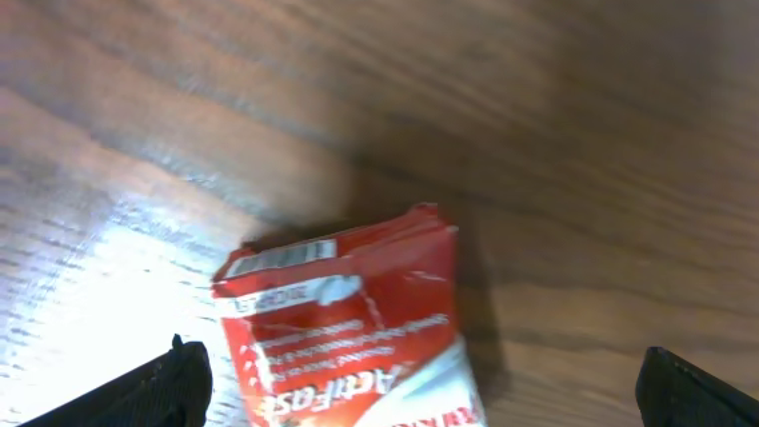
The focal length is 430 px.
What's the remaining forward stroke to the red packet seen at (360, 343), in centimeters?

2.3 centimeters

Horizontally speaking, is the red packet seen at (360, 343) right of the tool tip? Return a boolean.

false

